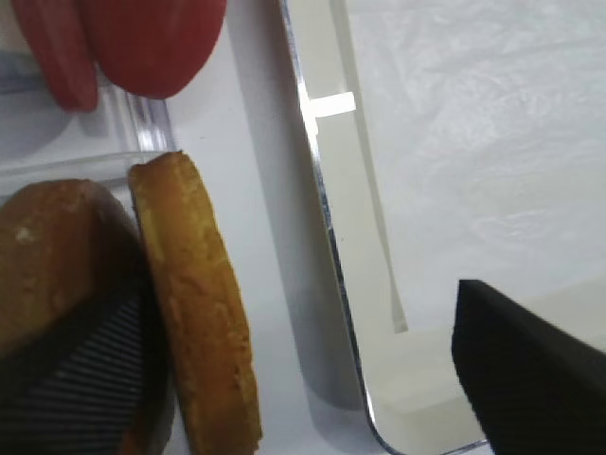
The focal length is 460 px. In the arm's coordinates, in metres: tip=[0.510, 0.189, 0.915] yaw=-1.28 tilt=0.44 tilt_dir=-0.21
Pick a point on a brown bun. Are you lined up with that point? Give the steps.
Brown bun: at (194, 279)
Going straight down, the gripper lands at: (258, 266)
Offset right in the image: about -0.029 m
Offset up in the image: about 0.012 m, after correcting for the viewing angle (in raw pixels, the point is below the landing spot)
Image right, in the arm's axes = (cos(yaw), sin(yaw)) = (cos(-1.28), sin(-1.28)) = (0.287, -0.958)
Image up, in the arm's axes = (-sin(yaw), cos(yaw)) = (0.958, 0.287)
Move = offset right * image right + offset up * image up = -0.029 * (0.287, -0.958) + 0.012 * (0.958, 0.287) = (0.003, 0.031) m
Goal = tip + move = (0.510, 0.189) + (0.003, 0.031) = (0.513, 0.220) m
Length of the move = sqrt(0.003^2 + 0.031^2) = 0.031 m
Lined up (within 0.02 m)? 0.031 >= 0.02, so no
